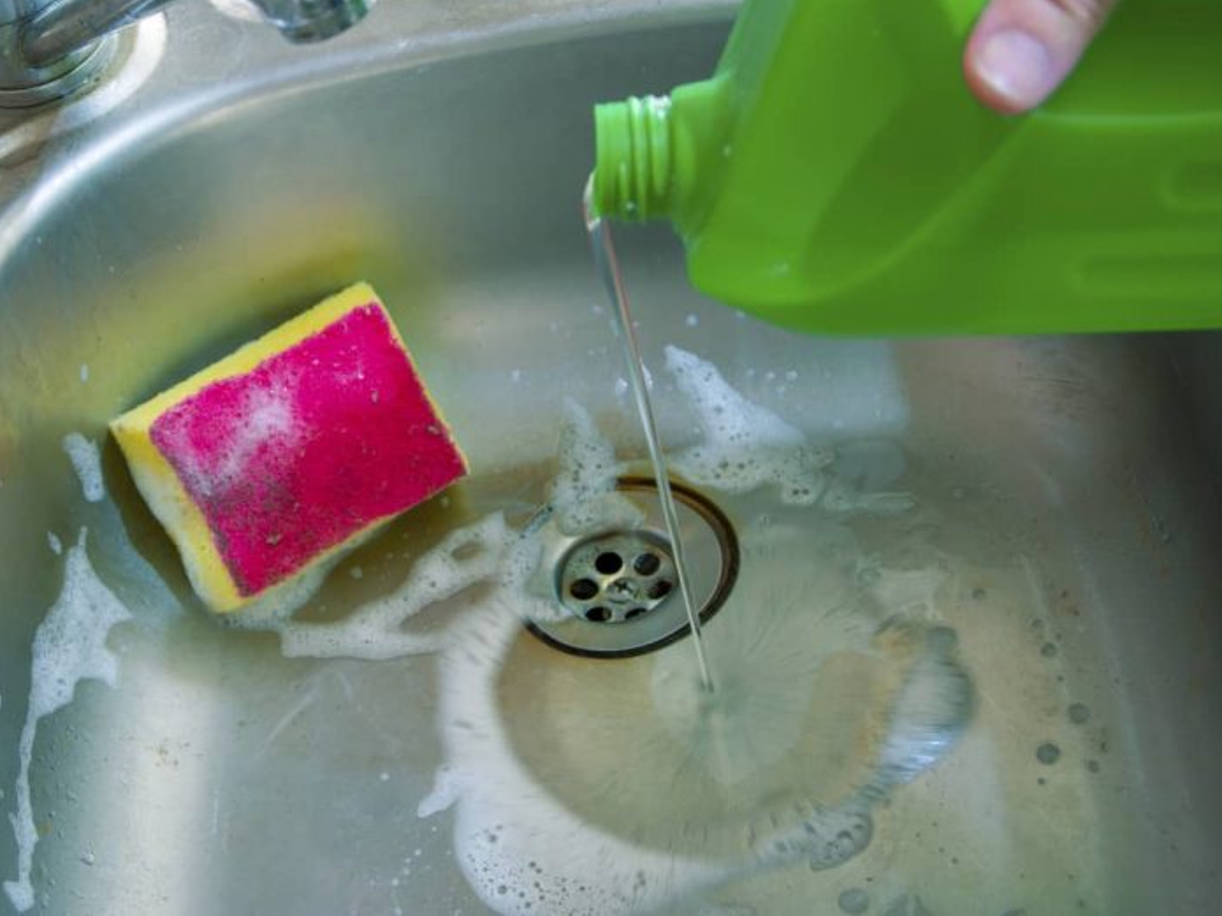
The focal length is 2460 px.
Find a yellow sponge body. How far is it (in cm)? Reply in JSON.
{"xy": [169, 480], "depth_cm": 82.5}
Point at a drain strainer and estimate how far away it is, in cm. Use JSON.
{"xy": [637, 574], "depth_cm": 85.3}
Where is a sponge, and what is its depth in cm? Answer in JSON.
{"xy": [289, 449], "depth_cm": 83.8}
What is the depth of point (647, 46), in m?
0.823
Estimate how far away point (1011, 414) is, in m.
0.853
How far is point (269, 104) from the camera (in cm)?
83.3
